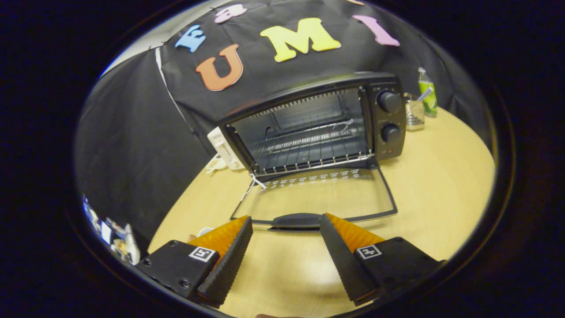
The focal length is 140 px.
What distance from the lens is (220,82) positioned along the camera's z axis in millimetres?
612

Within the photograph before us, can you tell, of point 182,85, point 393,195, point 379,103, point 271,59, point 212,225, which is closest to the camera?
point 379,103

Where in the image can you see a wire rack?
(309, 145)

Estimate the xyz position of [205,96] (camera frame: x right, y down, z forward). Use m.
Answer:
(-0.476, -0.464, 0.668)

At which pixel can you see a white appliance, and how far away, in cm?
(225, 147), 38.1 cm

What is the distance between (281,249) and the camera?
0.188 meters

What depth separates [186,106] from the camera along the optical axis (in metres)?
0.716

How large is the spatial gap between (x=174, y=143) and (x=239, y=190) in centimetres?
73.6

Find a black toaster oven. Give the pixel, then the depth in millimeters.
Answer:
(388, 84), 133 millimeters

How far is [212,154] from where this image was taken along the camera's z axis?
92.1 cm

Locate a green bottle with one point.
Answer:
[427,92]

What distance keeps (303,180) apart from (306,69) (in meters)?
0.573

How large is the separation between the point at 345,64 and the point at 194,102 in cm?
87.2

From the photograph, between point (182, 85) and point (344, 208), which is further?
point (182, 85)

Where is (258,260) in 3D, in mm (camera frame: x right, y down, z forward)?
(-43, 174, 179)

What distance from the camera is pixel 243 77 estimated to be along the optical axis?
58.4cm

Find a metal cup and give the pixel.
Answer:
(415, 115)

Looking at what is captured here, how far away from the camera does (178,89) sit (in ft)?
2.097

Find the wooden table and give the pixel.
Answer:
[441,185]

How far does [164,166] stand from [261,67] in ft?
2.790

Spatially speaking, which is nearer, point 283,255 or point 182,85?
point 283,255

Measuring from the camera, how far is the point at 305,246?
18.1 cm

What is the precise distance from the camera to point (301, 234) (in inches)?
8.01
